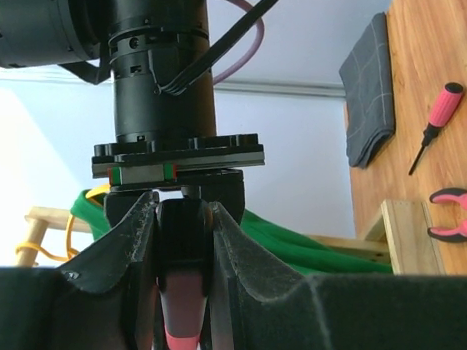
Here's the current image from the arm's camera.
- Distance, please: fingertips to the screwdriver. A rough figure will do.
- It measures 42 cm.
